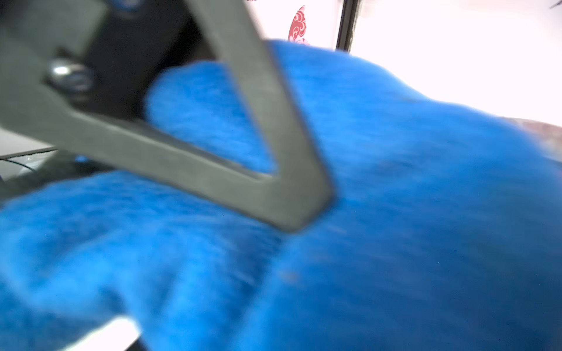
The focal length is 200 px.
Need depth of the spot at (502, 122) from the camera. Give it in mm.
55
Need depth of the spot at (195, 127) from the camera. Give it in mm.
51
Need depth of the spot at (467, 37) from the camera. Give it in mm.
376
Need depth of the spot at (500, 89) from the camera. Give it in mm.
350
